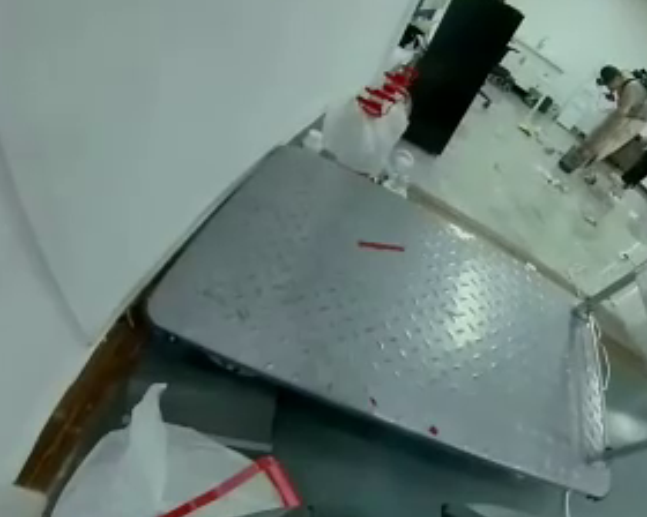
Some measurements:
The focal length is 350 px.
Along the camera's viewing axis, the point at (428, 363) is 651 mm out.
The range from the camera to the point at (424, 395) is 603 mm.
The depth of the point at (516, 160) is 2996 mm.
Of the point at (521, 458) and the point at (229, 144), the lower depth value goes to the point at (521, 458).
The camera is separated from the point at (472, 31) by 1824 mm.
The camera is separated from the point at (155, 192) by 593 mm.
